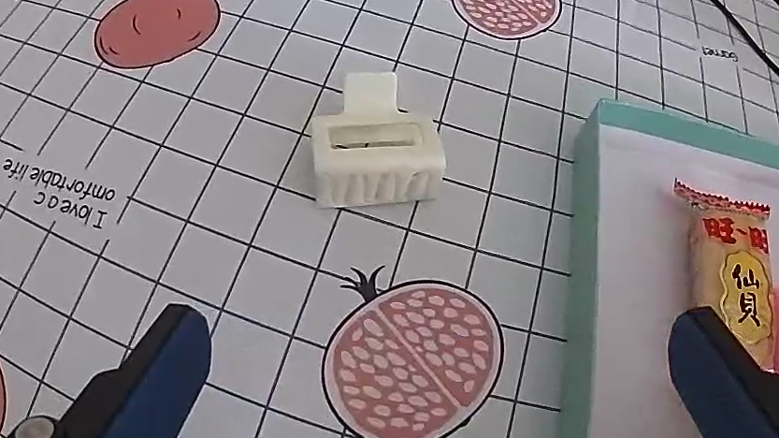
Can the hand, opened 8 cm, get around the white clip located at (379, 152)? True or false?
true
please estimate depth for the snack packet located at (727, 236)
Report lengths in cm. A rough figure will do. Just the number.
23
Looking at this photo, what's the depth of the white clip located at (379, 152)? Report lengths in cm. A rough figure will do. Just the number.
22
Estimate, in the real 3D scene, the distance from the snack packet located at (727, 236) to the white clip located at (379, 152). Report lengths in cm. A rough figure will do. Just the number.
15
